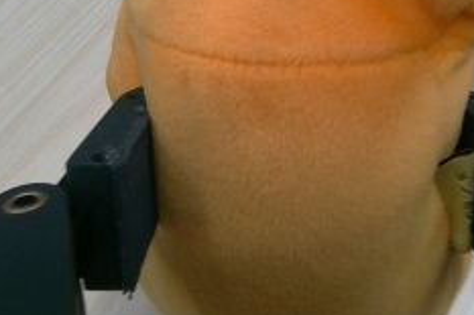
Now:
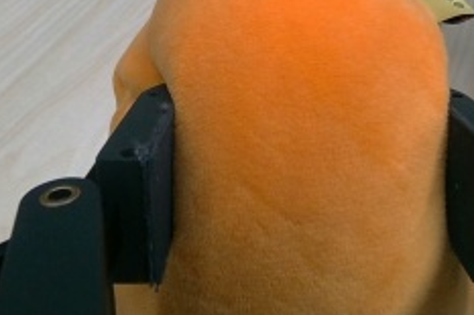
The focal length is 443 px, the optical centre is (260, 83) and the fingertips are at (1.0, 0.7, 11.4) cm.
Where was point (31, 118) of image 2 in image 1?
[35, 151]
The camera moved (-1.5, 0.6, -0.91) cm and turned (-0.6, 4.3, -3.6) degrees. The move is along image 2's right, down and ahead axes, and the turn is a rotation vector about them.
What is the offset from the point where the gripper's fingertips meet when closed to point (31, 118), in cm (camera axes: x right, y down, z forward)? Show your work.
In image 1: (35, 151)
Lens distortion: small
Corrected for the turn = (35, 151) rotated by (0.6, -4.3, 3.6) degrees = (-12, 133)
Shift in x = -12 - 31 = -43 px
Pixels from centre = -12 - 260 = -272 px
Depth = (focal length × move right - pixels from centre × move ahead) / shift = (443 × (-1.5) - (-272) × (-0.91)) / (-43) = (-664.5 - 247.52) / (-43) = -912.02 / (-43) = 21.2 cm
Right of the camera = (x - centre x) × depth / focal length = (31 - 260) × 21.2 / 443 = -11.0 cm
Down from the camera = (y - centre y) × depth / focal length = (118 - 83) × 21.2 / 443 = 1.7 cm
From the fingertips = (right, down, depth) - fingertips = (-11.0, 1.7, 21.2) - (1.0, 0.7, 11.4) = (-12.0, 1.0, 9.8) cm
Between the fingers? no
